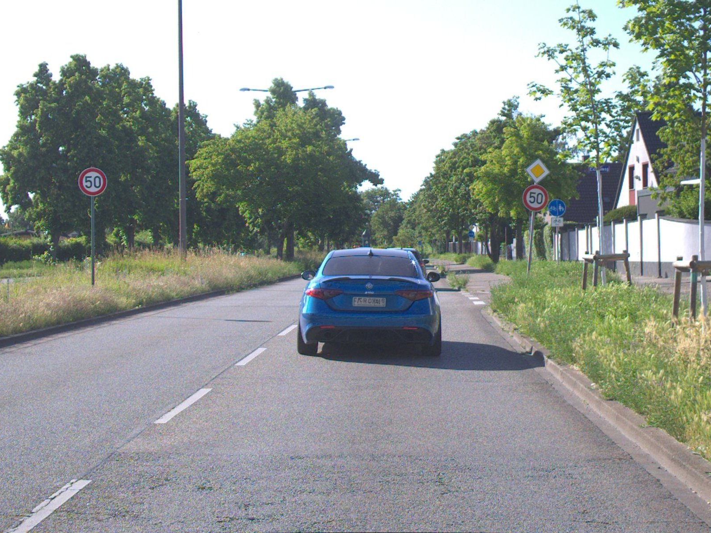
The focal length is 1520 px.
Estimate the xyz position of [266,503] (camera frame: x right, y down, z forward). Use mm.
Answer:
(-524, 1389, 8982)

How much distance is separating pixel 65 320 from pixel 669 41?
41.1ft

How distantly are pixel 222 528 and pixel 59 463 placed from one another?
8.35ft

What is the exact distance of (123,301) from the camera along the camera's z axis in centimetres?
3076

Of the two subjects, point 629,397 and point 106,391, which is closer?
point 629,397

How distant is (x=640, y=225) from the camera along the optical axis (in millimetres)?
57487

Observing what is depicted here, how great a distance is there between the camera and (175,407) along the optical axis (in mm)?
13871

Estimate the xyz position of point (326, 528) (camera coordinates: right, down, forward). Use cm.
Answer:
(-16, 142, 831)

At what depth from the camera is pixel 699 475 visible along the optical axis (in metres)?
9.61

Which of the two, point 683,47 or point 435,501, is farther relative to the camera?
point 683,47

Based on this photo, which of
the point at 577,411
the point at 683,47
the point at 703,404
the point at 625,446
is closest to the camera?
the point at 703,404

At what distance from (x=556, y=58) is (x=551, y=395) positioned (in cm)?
1138

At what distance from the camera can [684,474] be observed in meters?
10.1

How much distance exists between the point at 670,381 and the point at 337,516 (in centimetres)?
463

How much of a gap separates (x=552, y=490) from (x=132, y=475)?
107 inches

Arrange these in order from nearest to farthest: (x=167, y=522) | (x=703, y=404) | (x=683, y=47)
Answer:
(x=167, y=522), (x=703, y=404), (x=683, y=47)

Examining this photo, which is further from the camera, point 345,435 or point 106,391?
point 106,391

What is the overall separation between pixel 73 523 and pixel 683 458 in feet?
13.9

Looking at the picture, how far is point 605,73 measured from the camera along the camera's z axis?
85.5 ft

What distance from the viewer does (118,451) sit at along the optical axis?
1090 cm

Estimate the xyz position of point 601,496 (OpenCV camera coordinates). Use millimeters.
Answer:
(1501, 1397, 9304)

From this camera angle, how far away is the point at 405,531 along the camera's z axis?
26.7 feet

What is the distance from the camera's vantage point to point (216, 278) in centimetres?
4389
